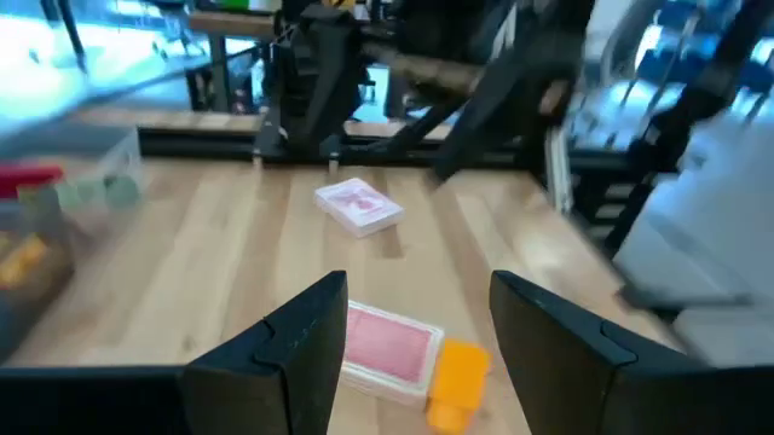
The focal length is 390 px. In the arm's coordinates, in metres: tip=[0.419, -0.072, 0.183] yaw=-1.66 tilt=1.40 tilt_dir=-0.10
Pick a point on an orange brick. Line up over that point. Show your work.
Orange brick: at (458, 375)
Where the gripper would land: below the picture
Error right in the picture ≈ 0.046 m
Error up in the picture ≈ 0.089 m
Picture right, in the arm's axes = (cos(yaw), sin(yaw)) = (cos(-1.66), sin(-1.66)) = (-0.089, -0.996)
Picture up, in the arm's axes = (-sin(yaw), cos(yaw)) = (0.996, -0.089)
Move = error right · picture right + error up · picture up = 0.046 · (-0.089, -0.996) + 0.089 · (0.996, -0.089) = (0.085, -0.054) m
New position = tip + move = (0.419, -0.072) + (0.085, -0.054) = (0.504, -0.126) m
Distance to move = √(0.085² + (-0.054)²) = 0.101 m
Lined up to begin with (within 0.02 m)? 0.101 ≥ 0.02, so no
